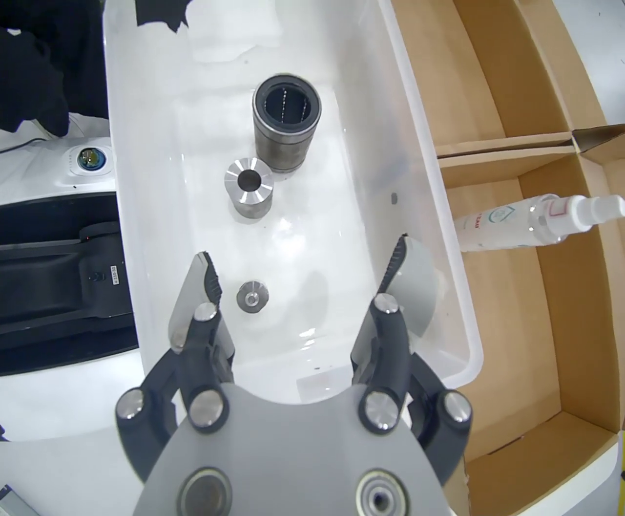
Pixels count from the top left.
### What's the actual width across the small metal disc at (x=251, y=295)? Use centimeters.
Approx. 2.5 cm

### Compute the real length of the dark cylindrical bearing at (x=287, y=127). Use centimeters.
Approx. 7.9 cm

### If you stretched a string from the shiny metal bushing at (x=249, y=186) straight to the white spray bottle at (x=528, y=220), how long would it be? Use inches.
Approx. 8.7 in

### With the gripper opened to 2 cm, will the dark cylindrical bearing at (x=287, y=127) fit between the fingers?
No

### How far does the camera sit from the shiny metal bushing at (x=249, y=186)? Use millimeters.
Approx. 192 mm

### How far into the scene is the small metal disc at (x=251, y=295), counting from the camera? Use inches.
Approx. 6.9 in

